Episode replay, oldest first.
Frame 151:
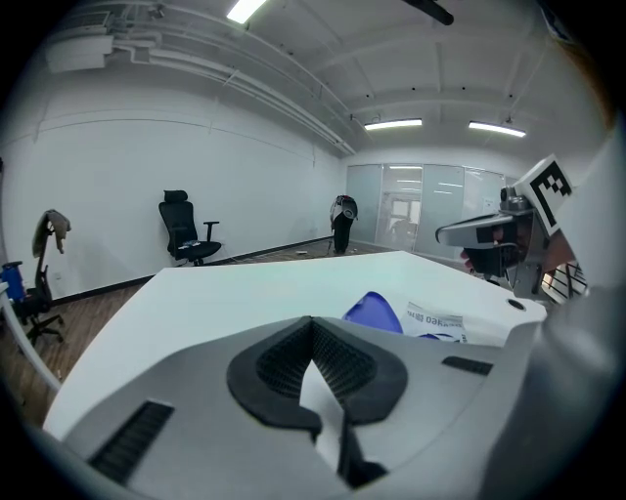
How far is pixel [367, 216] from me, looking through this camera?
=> 4.13 m.
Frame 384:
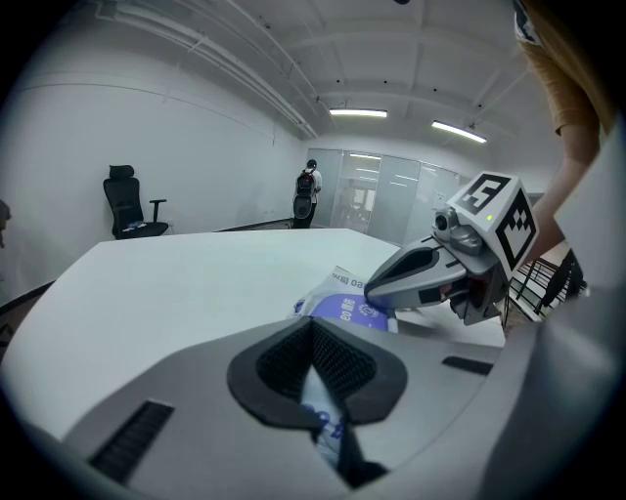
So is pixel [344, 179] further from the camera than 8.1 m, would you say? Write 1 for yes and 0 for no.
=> 0
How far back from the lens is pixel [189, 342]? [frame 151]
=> 0.13 m.
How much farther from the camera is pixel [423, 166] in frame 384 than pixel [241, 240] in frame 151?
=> 0.66 m.
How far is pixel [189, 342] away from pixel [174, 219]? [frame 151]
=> 1.96 m.
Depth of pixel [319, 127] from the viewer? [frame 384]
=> 3.68 m.
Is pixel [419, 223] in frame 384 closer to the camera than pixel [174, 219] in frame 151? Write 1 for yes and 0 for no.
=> 0
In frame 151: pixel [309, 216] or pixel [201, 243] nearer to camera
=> Pixel [201, 243].
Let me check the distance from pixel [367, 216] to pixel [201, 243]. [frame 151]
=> 4.03 m.
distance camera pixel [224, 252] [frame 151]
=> 2.17 m.
